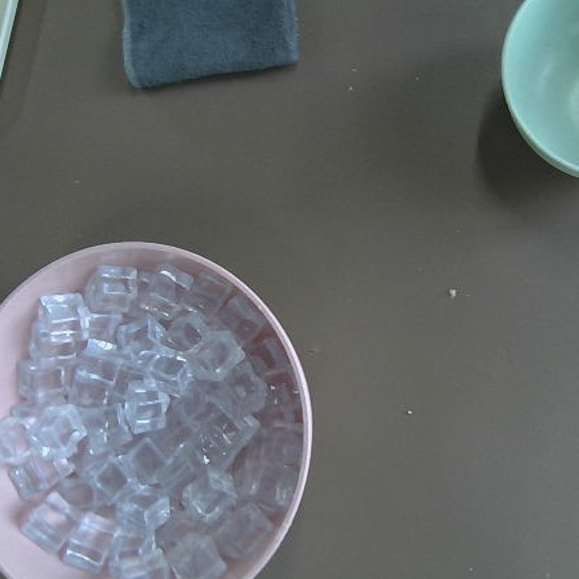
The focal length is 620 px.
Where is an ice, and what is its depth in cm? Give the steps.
Position in the image: (196, 562)
Edges: (174, 573), (216, 551)
Span in the image = sqrt((216 - 174)**2 + (573 - 551)**2) = 47 px
True span ~ 2.8 cm
Distance from the camera = focal length * true span / span in the image = 620 * 2.8 / 47 = 36.9 cm
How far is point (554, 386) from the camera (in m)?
0.39
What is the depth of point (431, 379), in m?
0.40
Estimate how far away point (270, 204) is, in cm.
42.7
